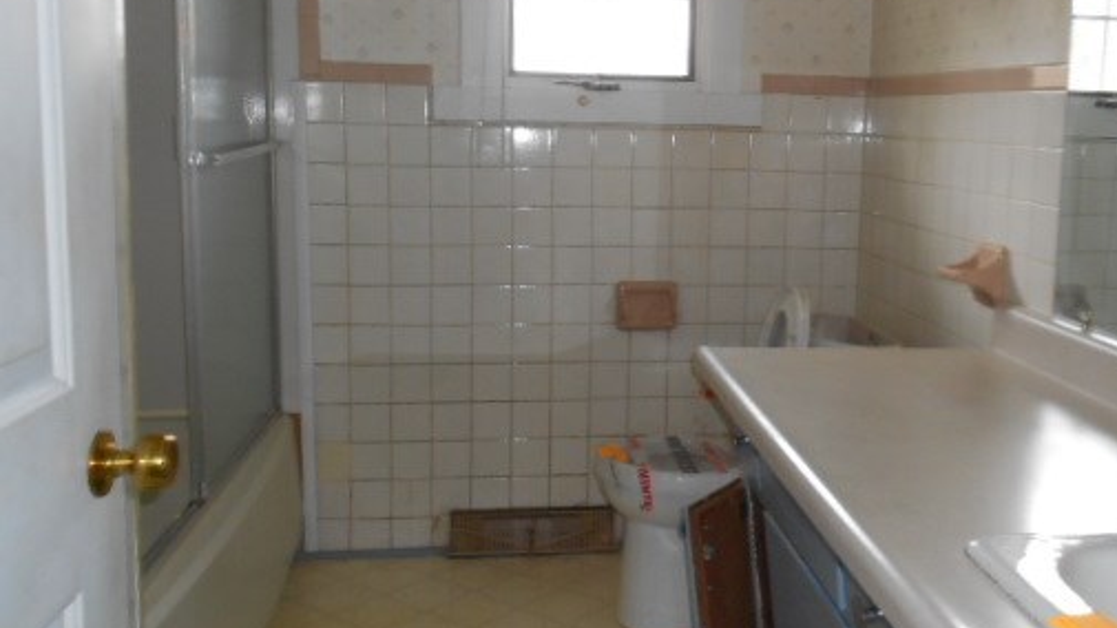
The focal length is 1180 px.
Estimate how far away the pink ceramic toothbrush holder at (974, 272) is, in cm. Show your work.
Edges: (940, 273), (1014, 273)
Physical span ≈ 15.3 cm
Apparent span = 1014 − 940 = 74 px
Depth = focal length × physical span ÷ apparent span = 1180 × 15.3 ÷ 74 = 244.0 cm
